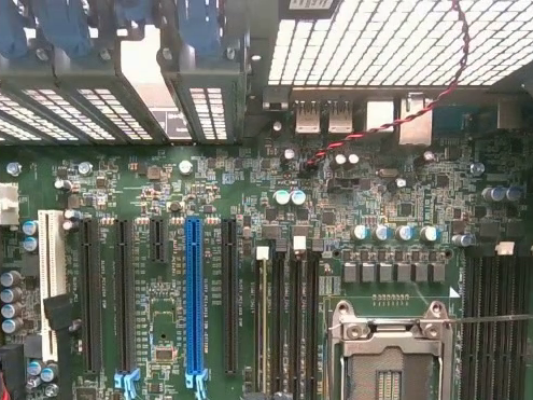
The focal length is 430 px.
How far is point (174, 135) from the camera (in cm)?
22.5
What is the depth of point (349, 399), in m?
0.253
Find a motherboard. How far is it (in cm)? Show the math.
Pixel: (210, 265)
Endpoints: (8, 318), (517, 288)
Size in the image = √((517 − 8)² + (318 − 288)²) = 510 px
Real size ≈ 30.3 cm
Depth = focal length × real size / size in the image = 430 × 30.3 / 510 = 25.5 cm
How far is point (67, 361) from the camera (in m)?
0.242
